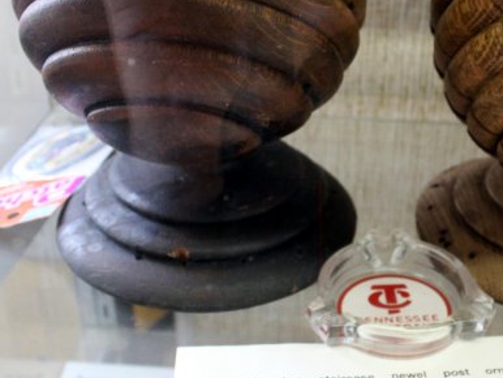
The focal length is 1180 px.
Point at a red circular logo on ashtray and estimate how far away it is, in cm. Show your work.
Location: (394, 301)
Opposite edges: (339, 297), (451, 305)
Size in pixels = sqrt((451 - 339)^2 + (305 - 297)^2) = 112 px
Physical size: about 5.5 cm
Depth = focal length * physical size / size in pixels = 1180 * 5.5 / 112 = 57.9 cm
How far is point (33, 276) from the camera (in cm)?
60.6
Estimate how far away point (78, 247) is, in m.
0.601
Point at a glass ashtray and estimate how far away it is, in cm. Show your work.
Location: (398, 297)
Opposite edges: (318, 293), (493, 303)
Size in pixels = sqrt((493 - 318)^2 + (303 - 293)^2) = 175 px
Physical size: about 8.5 cm
Depth = focal length * physical size / size in pixels = 1180 * 8.5 / 175 = 57.3 cm
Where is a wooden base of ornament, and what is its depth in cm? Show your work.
Location: (206, 231)
Opposite edges: (57, 239), (355, 220)
Size in pixels = sqrt((355 - 57)^2 + (239 - 220)^2) = 299 px
Physical size: about 15.2 cm
Depth = focal length * physical size / size in pixels = 1180 * 15.2 / 299 = 60.0 cm
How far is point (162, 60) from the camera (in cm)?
52.4
